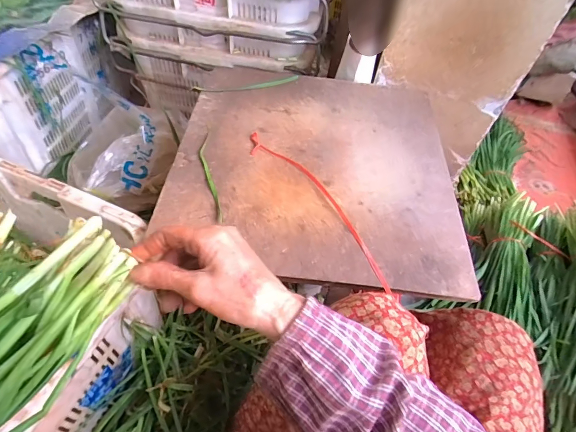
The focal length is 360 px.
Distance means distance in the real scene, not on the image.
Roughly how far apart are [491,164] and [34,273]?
1.14 meters

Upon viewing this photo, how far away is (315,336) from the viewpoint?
0.26 metres

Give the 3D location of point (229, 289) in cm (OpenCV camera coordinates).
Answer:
(-4.3, 5.4, 26.6)

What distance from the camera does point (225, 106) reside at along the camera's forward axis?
2.044 ft

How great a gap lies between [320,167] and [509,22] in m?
0.38

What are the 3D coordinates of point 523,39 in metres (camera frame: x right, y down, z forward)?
(0.380, -0.286, 0.580)

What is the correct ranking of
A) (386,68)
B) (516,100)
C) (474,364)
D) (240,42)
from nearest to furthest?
1. (474,364)
2. (386,68)
3. (240,42)
4. (516,100)

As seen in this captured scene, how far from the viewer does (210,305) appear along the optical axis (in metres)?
0.27

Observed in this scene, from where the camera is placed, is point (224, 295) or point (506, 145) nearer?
point (224, 295)

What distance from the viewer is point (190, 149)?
1.812 ft

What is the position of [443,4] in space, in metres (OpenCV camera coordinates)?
(0.257, -0.350, 0.593)

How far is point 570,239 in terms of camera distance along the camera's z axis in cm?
79.2

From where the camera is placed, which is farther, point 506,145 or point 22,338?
point 506,145

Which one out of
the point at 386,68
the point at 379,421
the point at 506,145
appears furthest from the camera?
the point at 506,145

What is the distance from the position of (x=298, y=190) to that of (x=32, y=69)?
2.135 ft

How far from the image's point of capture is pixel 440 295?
44.2 centimetres

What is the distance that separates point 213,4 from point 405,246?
61.7 cm

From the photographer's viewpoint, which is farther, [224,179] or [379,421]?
[224,179]

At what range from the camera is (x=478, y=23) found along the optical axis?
590mm

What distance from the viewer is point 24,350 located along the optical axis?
0.23m

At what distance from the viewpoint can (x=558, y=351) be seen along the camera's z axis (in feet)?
2.15

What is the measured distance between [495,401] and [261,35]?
2.376 ft

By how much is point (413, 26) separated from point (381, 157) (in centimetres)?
25.8
